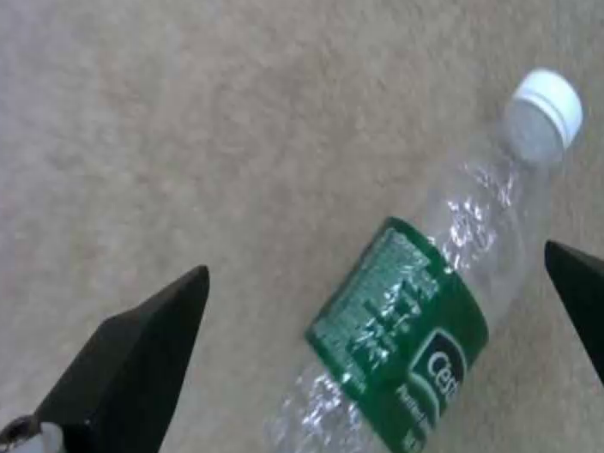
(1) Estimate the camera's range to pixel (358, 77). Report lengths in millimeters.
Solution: In camera coordinates, pixel (358, 77) has a depth of 236 mm.
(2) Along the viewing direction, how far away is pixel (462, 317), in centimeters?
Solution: Seen from the camera, pixel (462, 317) lies at a depth of 15.9 cm.
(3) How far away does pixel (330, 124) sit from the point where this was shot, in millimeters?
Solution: The depth of pixel (330, 124) is 233 mm.
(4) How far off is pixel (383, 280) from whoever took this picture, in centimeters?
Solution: The estimated depth of pixel (383, 280) from the camera is 16.5 cm.
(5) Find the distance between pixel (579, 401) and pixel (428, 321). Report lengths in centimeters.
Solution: The direct distance between pixel (579, 401) and pixel (428, 321) works out to 9.5 cm.
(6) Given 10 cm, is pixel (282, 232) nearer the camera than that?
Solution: no
